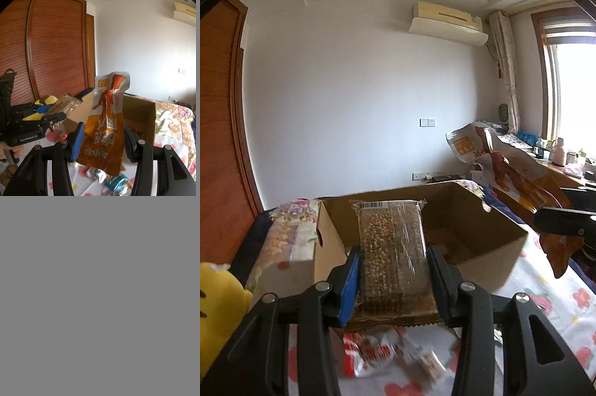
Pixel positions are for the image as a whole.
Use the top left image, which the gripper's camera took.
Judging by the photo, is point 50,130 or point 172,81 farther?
point 172,81

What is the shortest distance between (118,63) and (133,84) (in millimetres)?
563

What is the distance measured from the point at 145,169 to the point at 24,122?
167mm

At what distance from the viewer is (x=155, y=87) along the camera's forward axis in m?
1.592

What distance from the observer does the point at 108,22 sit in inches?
60.12

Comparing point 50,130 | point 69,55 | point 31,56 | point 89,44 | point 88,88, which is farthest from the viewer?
point 89,44

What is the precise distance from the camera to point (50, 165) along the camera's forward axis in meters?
0.224

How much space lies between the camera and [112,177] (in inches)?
7.40

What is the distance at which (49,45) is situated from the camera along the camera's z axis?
67.6 centimetres

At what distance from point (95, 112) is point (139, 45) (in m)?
1.850

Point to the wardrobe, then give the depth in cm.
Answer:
[56,50], 75.1 cm

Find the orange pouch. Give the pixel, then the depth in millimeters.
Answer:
[104, 132], 102 millimeters

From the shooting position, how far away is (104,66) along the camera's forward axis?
208.4 centimetres

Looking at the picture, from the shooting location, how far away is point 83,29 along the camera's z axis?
3.020ft

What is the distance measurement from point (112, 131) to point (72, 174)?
0.242 m

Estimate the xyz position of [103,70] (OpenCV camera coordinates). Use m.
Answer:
(0.135, -0.648, 2.150)

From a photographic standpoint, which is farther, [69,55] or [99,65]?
[99,65]

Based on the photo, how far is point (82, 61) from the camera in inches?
42.67

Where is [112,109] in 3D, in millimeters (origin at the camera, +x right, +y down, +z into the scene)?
(19, 14, 116)
